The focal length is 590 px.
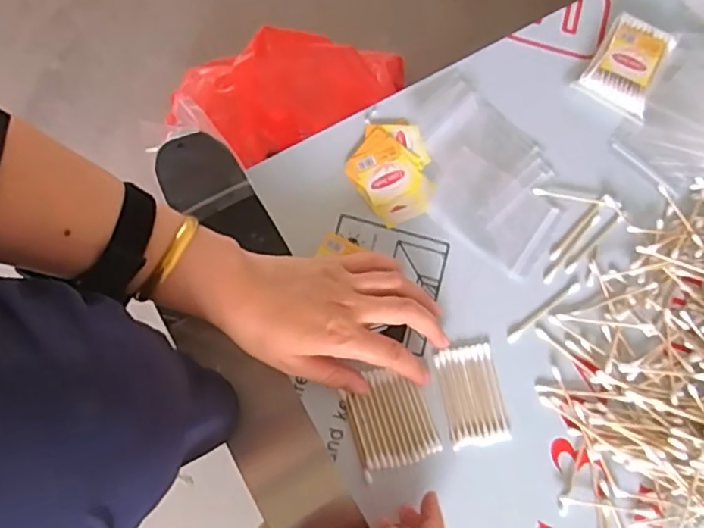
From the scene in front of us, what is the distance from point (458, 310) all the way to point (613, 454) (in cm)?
15.6

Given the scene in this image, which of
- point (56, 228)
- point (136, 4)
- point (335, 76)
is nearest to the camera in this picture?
point (56, 228)

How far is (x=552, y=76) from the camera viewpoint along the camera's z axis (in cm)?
50.4

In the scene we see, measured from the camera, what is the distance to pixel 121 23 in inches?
39.36

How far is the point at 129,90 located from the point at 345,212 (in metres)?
0.64

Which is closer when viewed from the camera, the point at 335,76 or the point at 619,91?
the point at 619,91

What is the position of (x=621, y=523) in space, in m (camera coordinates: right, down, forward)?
(0.197, 0.189, 0.428)

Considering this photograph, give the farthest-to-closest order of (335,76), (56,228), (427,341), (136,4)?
(136,4)
(335,76)
(427,341)
(56,228)

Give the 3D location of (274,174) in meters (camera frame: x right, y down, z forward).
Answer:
(-0.062, -0.071, 0.477)

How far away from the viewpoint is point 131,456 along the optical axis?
0.25 m

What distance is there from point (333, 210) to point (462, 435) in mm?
198

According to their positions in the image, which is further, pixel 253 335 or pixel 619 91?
pixel 619 91

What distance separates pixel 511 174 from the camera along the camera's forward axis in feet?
1.58

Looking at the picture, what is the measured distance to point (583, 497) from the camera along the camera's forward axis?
1.404 ft

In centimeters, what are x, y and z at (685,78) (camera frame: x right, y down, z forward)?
(28.3, -15.7, 49.7)

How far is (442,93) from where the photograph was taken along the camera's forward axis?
0.49 metres

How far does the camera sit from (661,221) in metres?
0.47

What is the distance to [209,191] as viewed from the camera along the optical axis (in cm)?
46.6

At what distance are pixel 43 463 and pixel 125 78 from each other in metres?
0.87

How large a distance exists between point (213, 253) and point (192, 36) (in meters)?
0.71

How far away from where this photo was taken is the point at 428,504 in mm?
405

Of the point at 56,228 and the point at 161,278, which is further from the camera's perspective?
the point at 161,278

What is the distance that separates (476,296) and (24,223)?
0.31m
